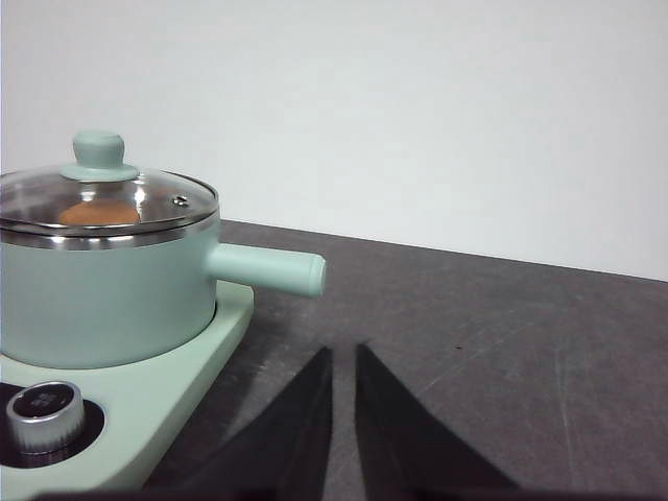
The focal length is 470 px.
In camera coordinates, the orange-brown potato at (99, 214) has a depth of 10.9 inches.
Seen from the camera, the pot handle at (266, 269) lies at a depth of 12.8 inches.
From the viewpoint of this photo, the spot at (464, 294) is 23.3 inches away.
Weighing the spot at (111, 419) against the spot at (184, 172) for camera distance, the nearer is the spot at (111, 419).
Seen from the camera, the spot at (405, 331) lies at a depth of 19.3 inches.
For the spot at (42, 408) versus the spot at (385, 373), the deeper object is the spot at (42, 408).
